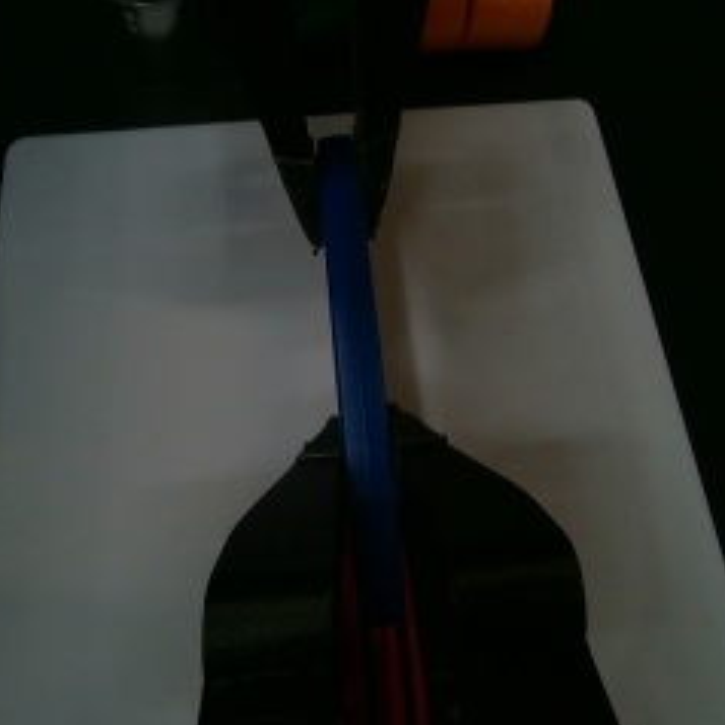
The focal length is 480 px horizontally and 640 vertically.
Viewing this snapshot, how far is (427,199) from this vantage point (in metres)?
0.193

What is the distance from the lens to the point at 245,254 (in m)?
0.180

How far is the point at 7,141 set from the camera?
0.189 m

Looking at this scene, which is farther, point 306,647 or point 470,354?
point 470,354

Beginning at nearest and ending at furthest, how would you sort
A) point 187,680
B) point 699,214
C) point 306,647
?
point 306,647 → point 187,680 → point 699,214

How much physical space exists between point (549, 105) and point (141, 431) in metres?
0.196

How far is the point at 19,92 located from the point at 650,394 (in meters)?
0.268

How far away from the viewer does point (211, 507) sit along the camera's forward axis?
0.513ft

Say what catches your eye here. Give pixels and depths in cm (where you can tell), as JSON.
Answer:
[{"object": "handle", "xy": [342, 275]}, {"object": "board", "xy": [120, 336], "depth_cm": 16.9}]

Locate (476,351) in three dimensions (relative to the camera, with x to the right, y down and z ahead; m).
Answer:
(0.042, -0.003, 0.177)

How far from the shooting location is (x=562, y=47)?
226 mm

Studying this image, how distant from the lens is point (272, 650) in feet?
0.230

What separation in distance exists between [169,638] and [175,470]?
3.9cm

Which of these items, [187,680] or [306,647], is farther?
[187,680]

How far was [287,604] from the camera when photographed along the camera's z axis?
0.071 meters

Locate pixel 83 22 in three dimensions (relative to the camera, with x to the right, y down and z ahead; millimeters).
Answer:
(-123, -112, 207)

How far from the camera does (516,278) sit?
186mm
